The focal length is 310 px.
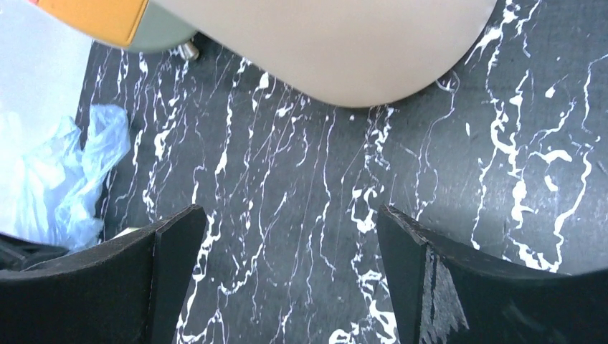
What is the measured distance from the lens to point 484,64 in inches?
9.93

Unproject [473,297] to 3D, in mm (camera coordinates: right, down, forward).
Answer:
(37, 27, 67)

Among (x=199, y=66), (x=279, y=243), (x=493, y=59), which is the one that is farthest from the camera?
(x=199, y=66)

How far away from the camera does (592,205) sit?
210 millimetres

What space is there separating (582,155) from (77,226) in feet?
1.869

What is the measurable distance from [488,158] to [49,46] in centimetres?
71.5

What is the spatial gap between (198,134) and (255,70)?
4.40 inches

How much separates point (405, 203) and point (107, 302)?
0.779 ft

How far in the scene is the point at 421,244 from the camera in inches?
3.70

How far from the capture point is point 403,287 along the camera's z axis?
112 mm

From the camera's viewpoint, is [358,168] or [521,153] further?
[358,168]

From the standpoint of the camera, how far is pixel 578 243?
0.693ft

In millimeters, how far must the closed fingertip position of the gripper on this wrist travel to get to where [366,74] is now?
128

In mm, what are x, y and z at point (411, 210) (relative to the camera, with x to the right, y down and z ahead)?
(92, 30, 267)

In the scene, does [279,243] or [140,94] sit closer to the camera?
[279,243]

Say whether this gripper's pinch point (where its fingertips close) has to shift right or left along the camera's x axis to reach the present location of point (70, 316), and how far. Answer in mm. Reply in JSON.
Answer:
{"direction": "left", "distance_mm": 41}

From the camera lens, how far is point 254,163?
1.163ft

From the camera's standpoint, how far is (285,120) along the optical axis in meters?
0.341

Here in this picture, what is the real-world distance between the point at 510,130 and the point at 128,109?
0.508 m

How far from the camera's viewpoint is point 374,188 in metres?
0.285

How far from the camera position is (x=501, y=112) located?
243 millimetres

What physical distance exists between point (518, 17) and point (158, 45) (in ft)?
1.177

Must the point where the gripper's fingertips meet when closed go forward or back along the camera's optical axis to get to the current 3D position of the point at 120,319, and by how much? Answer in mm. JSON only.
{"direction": "back", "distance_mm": 68}

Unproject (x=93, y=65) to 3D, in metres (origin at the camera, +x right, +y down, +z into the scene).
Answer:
(-0.383, -0.199, 0.558)

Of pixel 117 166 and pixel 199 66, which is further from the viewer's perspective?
pixel 117 166

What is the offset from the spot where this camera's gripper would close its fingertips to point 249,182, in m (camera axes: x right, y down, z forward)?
(-0.055, -0.009, 0.206)

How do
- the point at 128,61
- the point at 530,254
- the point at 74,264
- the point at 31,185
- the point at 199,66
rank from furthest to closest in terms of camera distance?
the point at 128,61 > the point at 31,185 > the point at 199,66 > the point at 530,254 > the point at 74,264
